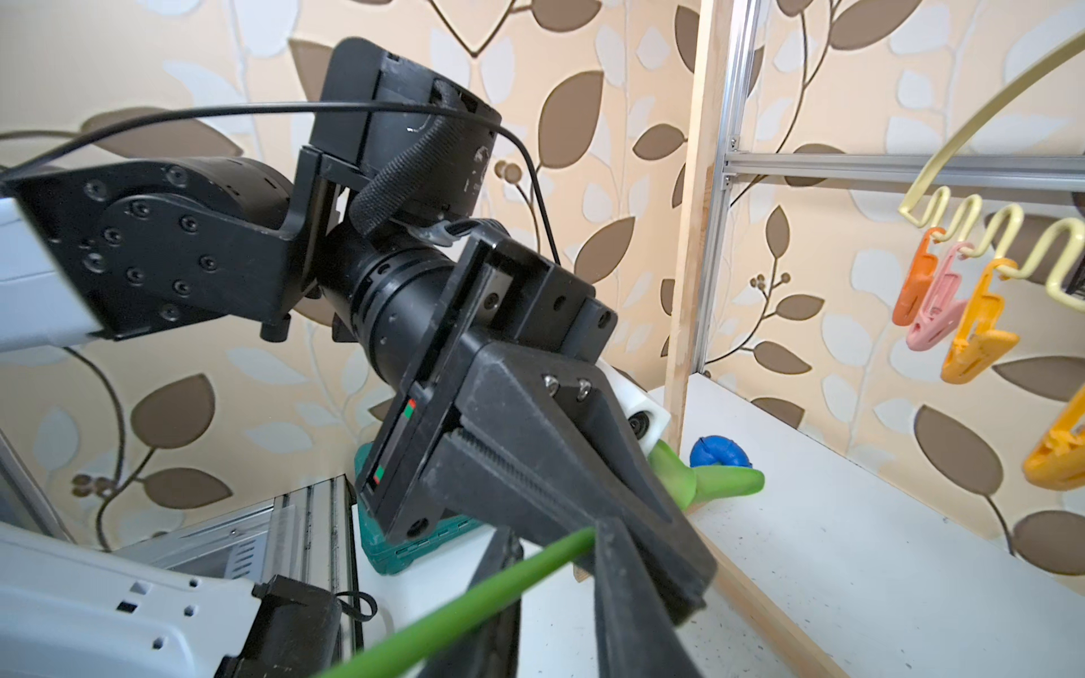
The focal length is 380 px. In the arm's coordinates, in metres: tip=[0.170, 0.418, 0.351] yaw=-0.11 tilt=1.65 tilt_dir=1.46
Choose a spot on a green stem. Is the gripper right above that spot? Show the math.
Green stem: at (435, 631)
Going straight down, the gripper lands at: (553, 548)
Error right in the picture ~ -0.018 m
Error up in the picture ~ -0.032 m
Picture right, in the arm's axes = (cos(yaw), sin(yaw)) = (cos(-0.11), sin(-0.11)) = (0.994, -0.110)
Picture up, in the arm's axes = (-sin(yaw), cos(yaw)) = (0.110, 0.994)
Move = error right * picture right + error up * picture up = -0.018 * (0.994, -0.110) + (-0.032) * (0.110, 0.994) = (-0.021, -0.030) m
Target = tip + move = (0.170, 0.418) + (-0.021, -0.030) = (0.149, 0.388) m
Distance to move = sqrt((-0.021)**2 + (-0.030)**2) = 0.037 m
Lined up (within 0.02 m)? 0.037 >= 0.02, so no
